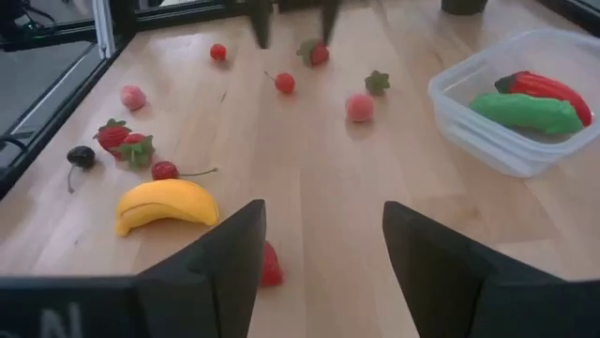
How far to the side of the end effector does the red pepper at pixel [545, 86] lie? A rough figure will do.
right by 23 cm

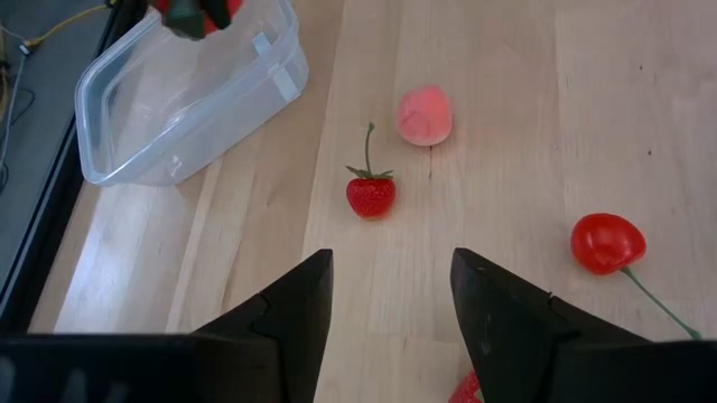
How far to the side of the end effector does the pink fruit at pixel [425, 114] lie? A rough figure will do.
right by 2 cm

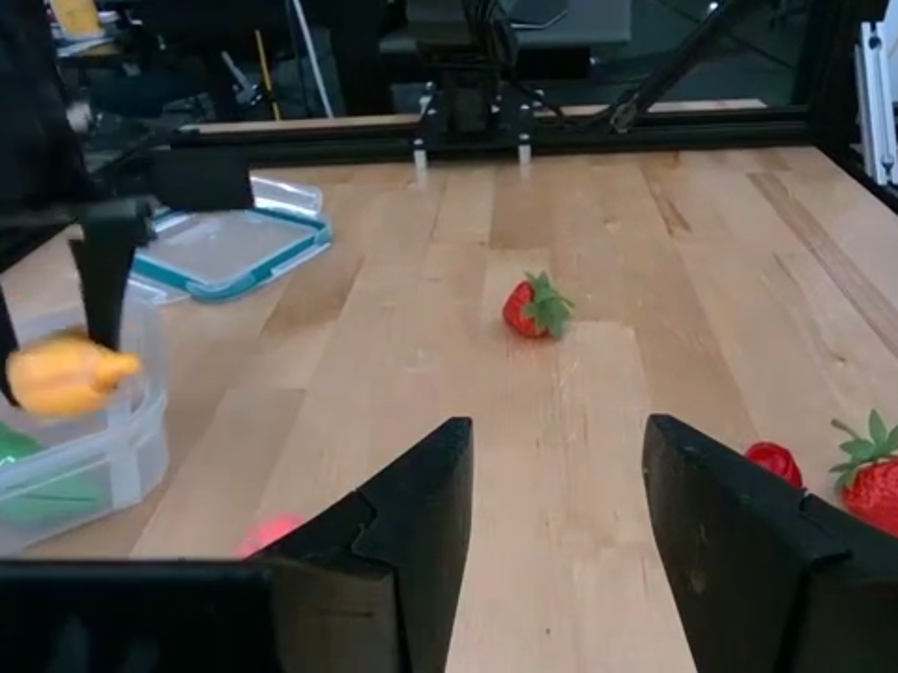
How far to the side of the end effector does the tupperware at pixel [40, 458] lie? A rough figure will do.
left by 19 cm

